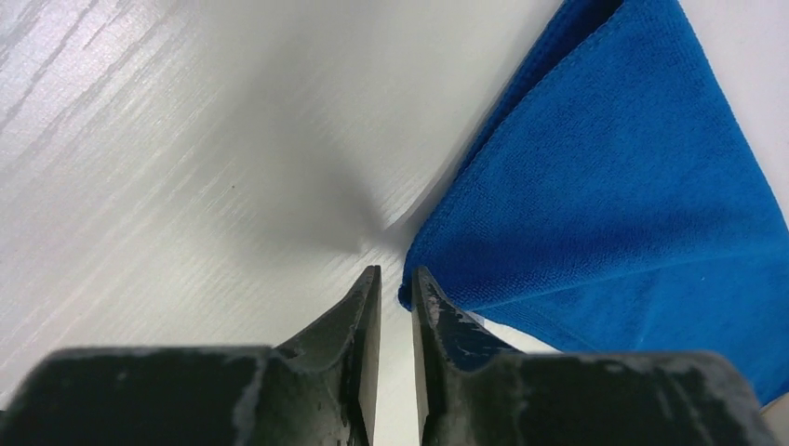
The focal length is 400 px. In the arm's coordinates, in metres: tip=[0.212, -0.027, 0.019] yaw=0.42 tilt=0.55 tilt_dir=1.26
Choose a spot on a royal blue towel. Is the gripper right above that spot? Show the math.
Royal blue towel: at (604, 237)
Going straight down, the gripper lands at: (383, 257)
Gap right in the image ≈ 0.114 m
Gap up in the image ≈ -0.012 m (as if seen from straight overhead; perspective puts the point's pixel above the landing spot)
Image right, in the arm's axes = (cos(yaw), sin(yaw)) = (cos(0.42), sin(0.42)) = (0.913, 0.408)
Image up, in the arm's axes = (-sin(yaw), cos(yaw)) = (-0.408, 0.913)
Move = gap right · image right + gap up · image up = 0.114 · (0.913, 0.408) + (-0.012) · (-0.408, 0.913) = (0.109, 0.036) m
New position = tip + move = (0.212, -0.027) + (0.109, 0.036) = (0.321, 0.009) m
Distance to move = √(0.109² + 0.036²) = 0.115 m
Lined up (within 0.02 m)? 0.115 ≥ 0.02, so no
